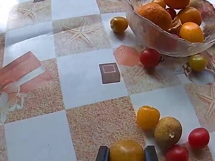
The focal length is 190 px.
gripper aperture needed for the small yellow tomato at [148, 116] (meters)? 0.021 m
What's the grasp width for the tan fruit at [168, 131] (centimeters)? 2.7 cm
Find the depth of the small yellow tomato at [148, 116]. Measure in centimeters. 16.7 cm
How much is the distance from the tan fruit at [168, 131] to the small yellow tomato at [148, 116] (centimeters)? 2.3 cm
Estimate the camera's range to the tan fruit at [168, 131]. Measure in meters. 0.157 m
